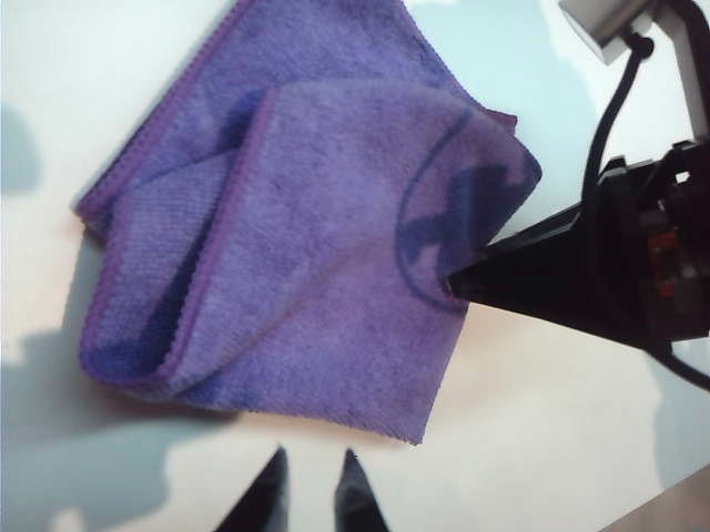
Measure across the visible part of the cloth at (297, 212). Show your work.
Real span: about 13.3 cm
Edges: (132, 138), (443, 278)
Span in pixels = sqrt((443 - 132)^2 + (278 - 138)^2) = 341 px
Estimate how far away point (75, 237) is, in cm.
15.3
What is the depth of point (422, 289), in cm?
21.6
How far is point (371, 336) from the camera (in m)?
0.204
